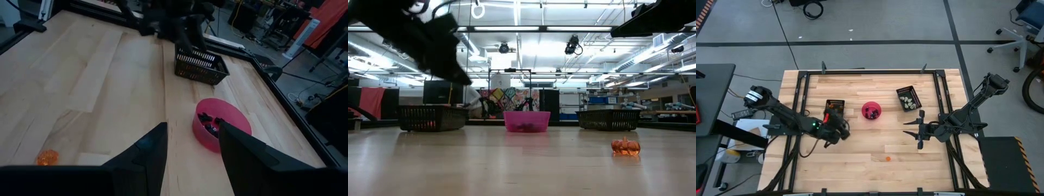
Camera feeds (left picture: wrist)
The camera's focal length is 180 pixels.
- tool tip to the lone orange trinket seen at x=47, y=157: 0.234 meters.
